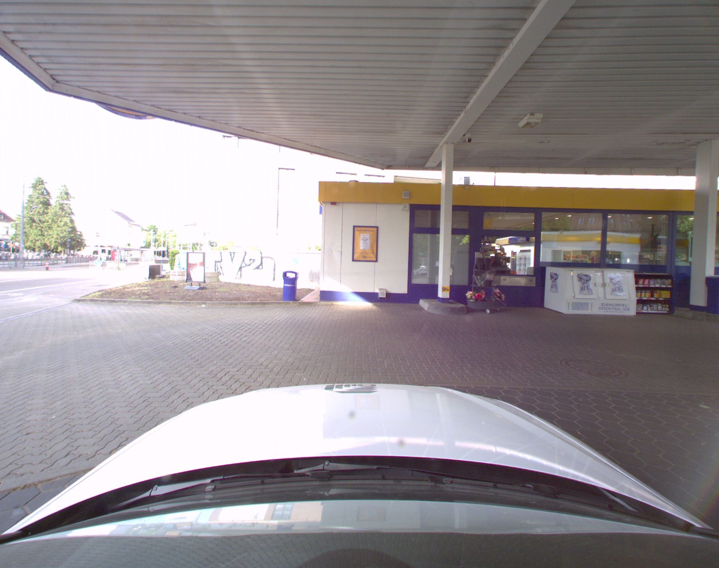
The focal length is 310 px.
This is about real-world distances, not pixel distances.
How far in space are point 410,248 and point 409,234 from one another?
412 millimetres

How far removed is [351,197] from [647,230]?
13.7m

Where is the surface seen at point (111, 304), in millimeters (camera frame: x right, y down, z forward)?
(-8188, 663, 10073)

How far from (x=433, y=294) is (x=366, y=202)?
11.0 ft

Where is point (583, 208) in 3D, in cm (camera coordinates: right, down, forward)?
(650, -218, 932)

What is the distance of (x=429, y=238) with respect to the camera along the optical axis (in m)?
9.42

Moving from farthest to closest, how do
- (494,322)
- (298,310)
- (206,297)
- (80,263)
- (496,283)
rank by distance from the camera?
(80,263), (206,297), (496,283), (298,310), (494,322)

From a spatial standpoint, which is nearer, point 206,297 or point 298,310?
point 298,310

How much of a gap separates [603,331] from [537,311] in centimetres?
195

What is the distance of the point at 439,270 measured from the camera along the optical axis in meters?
8.70

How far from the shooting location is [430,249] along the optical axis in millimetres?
9436

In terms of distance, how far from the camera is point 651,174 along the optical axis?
35.3 feet

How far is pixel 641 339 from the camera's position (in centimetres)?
634

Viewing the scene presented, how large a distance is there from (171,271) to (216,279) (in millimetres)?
6229

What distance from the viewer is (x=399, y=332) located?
21.1 feet

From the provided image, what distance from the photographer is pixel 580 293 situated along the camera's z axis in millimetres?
8488

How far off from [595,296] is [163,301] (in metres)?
12.4

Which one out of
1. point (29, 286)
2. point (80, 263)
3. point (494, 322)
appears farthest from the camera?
point (80, 263)

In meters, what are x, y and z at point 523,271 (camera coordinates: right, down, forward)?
(4.83, -0.39, 9.54)

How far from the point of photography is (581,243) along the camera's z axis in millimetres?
14084

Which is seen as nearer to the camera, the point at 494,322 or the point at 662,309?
the point at 494,322

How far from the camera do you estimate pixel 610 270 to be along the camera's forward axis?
28.1 feet
